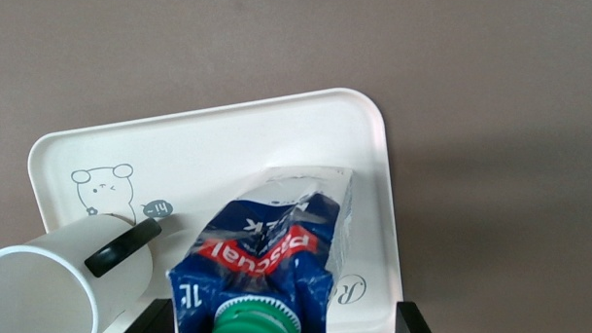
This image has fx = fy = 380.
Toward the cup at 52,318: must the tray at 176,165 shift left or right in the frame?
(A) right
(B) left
B
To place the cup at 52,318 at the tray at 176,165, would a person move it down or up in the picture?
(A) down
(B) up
B
